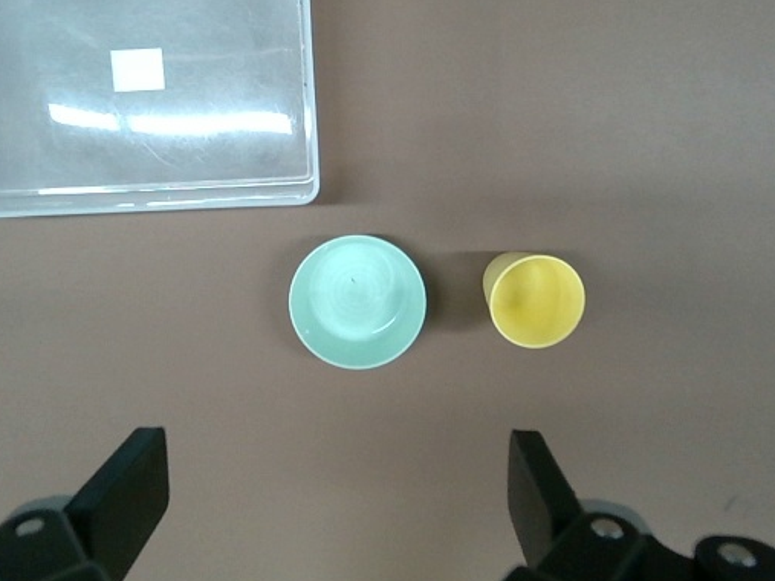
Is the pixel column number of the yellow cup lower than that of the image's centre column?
No
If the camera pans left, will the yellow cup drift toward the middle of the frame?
No
